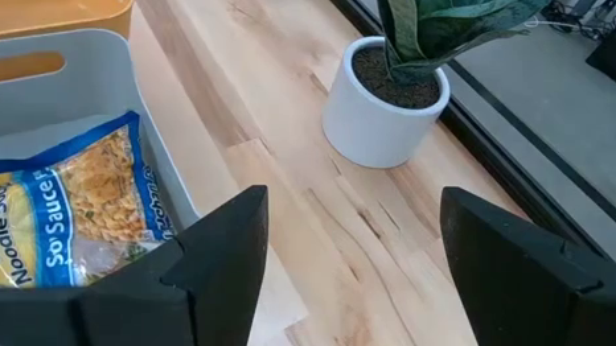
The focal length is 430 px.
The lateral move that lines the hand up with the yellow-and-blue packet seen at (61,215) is 0.159m to the left.
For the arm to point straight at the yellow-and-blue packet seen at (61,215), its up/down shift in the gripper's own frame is 0.078m down.
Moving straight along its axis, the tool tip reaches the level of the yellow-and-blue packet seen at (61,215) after 0.120m.
